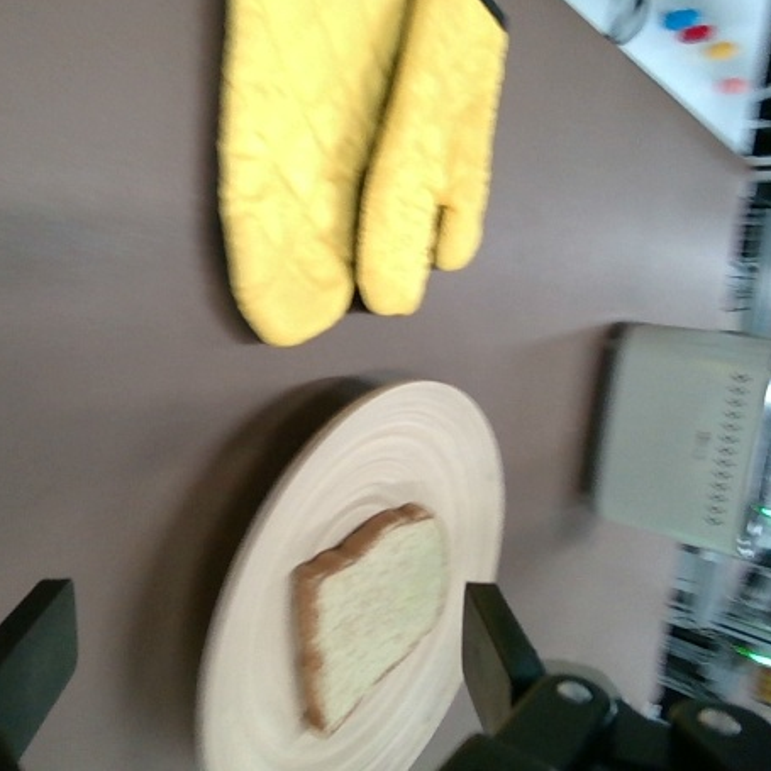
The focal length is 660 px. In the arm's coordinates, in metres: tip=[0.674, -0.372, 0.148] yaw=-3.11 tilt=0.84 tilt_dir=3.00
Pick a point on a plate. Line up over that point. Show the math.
Plate: pixel (441, 449)
Going straight down, the gripper lands at: (4, 475)
Gap right in the image ~ 0.269 m
Gap up in the image ~ -0.052 m (measured parallel to the ground, though from here the point appears above the landing spot)
Image right, in the arm's axes = (cos(yaw), sin(yaw)) = (cos(-3.11), sin(-3.11)) = (-1.000, -0.032)
Image up, in the arm's axes = (-sin(yaw), cos(yaw)) = (0.032, -1.000)
Move = gap right * image right + gap up * image up = 0.269 * (-1.000, -0.032) + (-0.052) * (0.032, -1.000) = (-0.271, 0.043) m
Target = tip + move = (0.674, -0.372) + (-0.271, 0.043) = (0.403, -0.329) m
Length of the move = sqrt((-0.271)**2 + 0.043**2) = 0.274 m
Lined up to begin with (within 0.02 m)? 0.274 >= 0.02, so no
